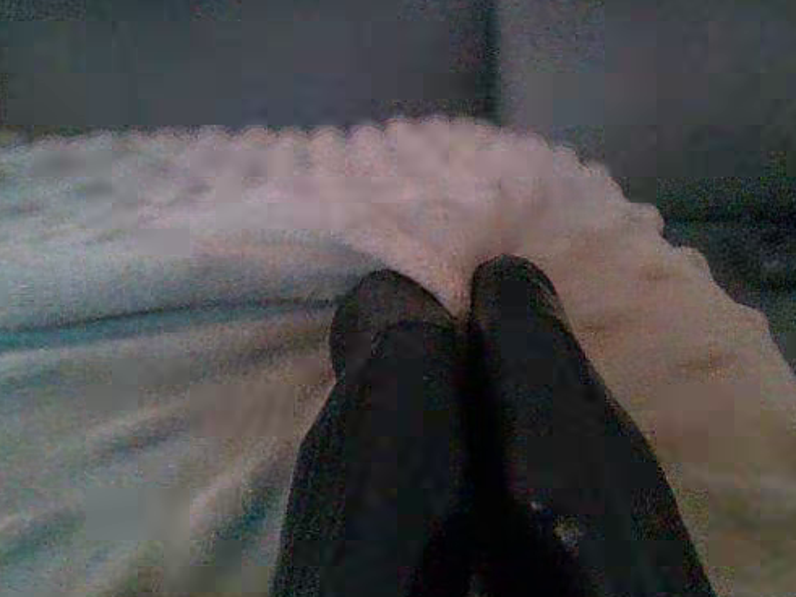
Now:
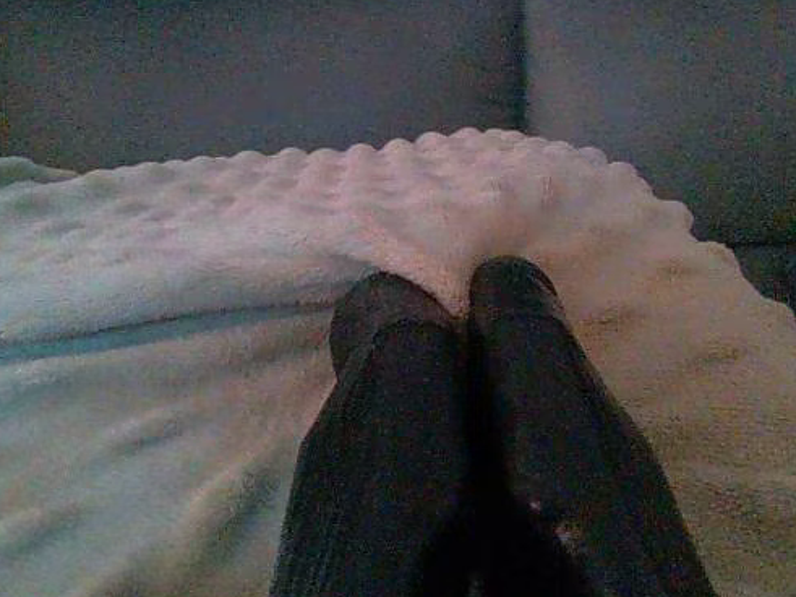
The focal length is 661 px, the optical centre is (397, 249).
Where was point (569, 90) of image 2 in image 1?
[536, 76]
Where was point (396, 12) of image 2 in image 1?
[376, 0]
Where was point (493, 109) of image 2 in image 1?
[464, 93]
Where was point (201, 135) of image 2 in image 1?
[189, 112]
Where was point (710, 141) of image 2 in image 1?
[663, 126]
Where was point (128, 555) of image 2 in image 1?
moved
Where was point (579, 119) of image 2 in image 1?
[545, 104]
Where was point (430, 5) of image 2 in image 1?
out of view
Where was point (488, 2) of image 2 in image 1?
out of view
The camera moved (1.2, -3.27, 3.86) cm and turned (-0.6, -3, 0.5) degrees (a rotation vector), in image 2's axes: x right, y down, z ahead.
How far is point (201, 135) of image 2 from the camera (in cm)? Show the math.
Match in image 1: (189, 112)
Lens distortion: small
Corrected for the turn = (189, 112) rotated by (0.6, 3, -0.5) degrees = (225, 109)
Shift in y = 109 - 135 = -26 px
Pixels from centre = 109 - 249 = -140 px
Depth = (focal length * move down - pixels from centre * move ahead) / shift = (661 * (-3.27) - (-140) * 3.86) / (-26) = (-2161.47 - (-540.4)) / (-26) = -1621.07 / (-26) = 62.3 cm
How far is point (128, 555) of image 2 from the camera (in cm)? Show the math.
Match in image 1: it moved, so can't triangulate
Estimated depth ~ 8.0 cm
